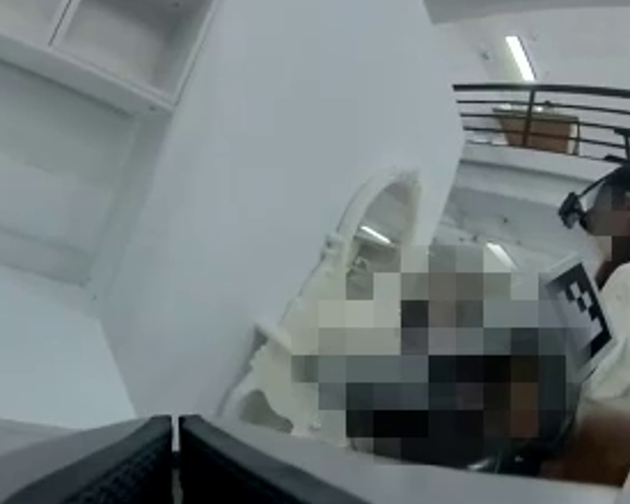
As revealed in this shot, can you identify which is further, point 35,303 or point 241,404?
point 241,404

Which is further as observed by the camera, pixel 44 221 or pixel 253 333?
pixel 253 333

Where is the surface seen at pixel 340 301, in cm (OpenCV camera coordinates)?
(11.1, 20.9, 154.4)

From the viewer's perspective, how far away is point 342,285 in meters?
1.54

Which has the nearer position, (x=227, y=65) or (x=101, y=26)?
(x=101, y=26)

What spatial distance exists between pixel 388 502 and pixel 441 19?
5.56 meters

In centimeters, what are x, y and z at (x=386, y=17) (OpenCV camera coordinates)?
(36.4, -97.1, 138.6)

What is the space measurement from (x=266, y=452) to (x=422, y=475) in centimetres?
3.8

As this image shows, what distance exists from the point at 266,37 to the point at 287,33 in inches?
3.54

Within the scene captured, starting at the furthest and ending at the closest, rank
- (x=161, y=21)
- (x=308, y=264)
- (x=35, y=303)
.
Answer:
1. (x=308, y=264)
2. (x=161, y=21)
3. (x=35, y=303)

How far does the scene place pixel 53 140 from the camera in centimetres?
65.5

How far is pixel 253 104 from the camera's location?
1.04m

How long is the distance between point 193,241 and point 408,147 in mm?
1156

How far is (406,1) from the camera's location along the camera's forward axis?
1.47 meters

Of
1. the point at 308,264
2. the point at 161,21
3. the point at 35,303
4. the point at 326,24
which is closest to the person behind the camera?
the point at 35,303

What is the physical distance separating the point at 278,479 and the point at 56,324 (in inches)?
26.75

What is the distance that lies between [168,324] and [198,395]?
376 mm

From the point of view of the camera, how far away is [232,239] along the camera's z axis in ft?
3.70

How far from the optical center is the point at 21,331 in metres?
0.45

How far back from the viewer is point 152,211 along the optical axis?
0.90 meters

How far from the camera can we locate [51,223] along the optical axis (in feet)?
2.30

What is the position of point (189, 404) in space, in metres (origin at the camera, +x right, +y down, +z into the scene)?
(-0.447, 0.598, 1.214)

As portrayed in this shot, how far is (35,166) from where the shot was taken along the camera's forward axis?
2.093 ft
